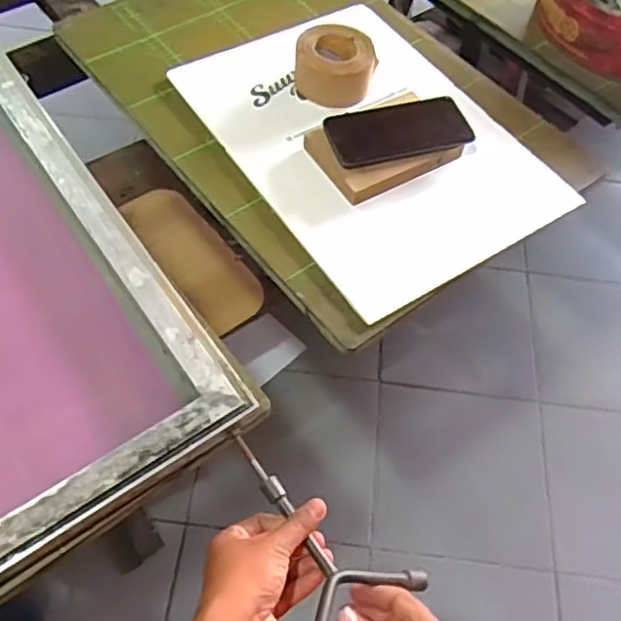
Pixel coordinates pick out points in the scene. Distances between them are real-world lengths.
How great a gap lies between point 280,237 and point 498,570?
1.053 m

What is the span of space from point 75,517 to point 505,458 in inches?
47.41

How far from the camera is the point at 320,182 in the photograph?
70.6cm

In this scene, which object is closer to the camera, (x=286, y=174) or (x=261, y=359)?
(x=286, y=174)

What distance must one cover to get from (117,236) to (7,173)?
0.517 feet

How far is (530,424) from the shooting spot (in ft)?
5.069

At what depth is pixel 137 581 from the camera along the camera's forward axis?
130.7 cm

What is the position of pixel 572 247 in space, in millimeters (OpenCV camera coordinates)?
(736, -177, 1812)

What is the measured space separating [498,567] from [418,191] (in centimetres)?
100.2

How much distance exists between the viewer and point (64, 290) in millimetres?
601

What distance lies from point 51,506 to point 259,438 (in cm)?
107.6

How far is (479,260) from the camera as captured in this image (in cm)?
65.9

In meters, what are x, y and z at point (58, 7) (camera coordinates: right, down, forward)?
(-0.347, -0.416, 0.885)

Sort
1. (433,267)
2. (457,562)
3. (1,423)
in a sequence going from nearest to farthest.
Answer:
(1,423)
(433,267)
(457,562)

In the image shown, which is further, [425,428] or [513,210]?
[425,428]

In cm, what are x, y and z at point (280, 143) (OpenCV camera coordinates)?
(-3.4, -19.0, 73.1)

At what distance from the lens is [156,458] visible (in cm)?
51.3

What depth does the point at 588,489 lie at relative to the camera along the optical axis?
58.43 inches

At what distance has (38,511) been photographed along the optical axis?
0.484 meters

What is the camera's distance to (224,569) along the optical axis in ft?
1.453

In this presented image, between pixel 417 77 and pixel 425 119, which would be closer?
pixel 425 119

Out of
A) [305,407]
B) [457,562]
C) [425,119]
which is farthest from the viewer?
[305,407]

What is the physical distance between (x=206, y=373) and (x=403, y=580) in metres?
0.232
